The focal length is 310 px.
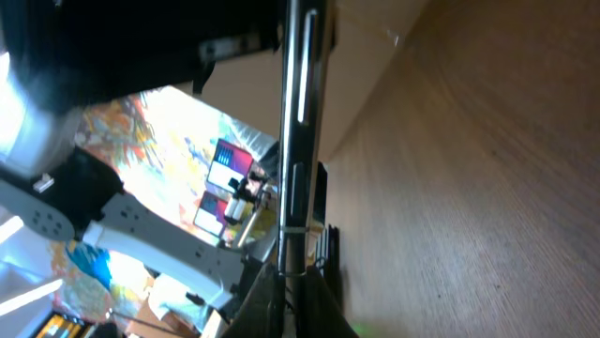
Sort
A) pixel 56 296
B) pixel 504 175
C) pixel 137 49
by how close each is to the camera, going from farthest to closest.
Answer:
pixel 56 296, pixel 504 175, pixel 137 49

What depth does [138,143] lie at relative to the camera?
2.569 meters

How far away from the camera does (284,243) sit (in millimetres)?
78

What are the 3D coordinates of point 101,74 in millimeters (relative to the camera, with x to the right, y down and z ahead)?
(-99, -47, 152)

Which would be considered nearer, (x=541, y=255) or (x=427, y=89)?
(x=541, y=255)

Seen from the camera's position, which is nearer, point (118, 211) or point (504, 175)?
point (504, 175)

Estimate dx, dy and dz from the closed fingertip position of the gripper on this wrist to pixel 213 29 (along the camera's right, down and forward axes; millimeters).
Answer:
(-47, -113, 77)

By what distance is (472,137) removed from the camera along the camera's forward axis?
13.31 inches

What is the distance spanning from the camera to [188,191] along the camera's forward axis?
108.23 inches

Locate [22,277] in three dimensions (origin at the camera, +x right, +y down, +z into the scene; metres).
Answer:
(-3.057, 1.215, 3.350)

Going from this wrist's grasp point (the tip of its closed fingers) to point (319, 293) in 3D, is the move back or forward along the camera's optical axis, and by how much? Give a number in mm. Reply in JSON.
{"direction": "back", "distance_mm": 22}

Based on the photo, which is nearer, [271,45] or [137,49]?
[137,49]

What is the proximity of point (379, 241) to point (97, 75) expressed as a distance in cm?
38.7

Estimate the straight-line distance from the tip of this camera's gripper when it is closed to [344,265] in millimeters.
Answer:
439

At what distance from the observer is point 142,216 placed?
39.3 centimetres

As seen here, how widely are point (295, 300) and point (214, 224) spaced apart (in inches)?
106.13

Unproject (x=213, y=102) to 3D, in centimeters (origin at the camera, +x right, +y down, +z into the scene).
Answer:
(-24.3, -18.8, 88.1)

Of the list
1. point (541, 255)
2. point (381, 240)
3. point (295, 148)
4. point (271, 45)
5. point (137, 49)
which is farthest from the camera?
point (381, 240)

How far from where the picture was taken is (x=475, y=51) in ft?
1.335

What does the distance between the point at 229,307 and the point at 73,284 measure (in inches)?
154.43

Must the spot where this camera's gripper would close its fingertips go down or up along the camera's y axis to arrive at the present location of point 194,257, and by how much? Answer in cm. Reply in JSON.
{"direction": "down", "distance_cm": 8.4}

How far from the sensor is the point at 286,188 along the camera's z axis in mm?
72

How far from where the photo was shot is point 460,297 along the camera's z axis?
26.4 cm

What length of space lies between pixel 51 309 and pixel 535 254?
15.840ft

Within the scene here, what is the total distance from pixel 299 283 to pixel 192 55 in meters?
0.141

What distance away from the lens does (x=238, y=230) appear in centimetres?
221.1

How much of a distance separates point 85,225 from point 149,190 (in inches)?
106.62
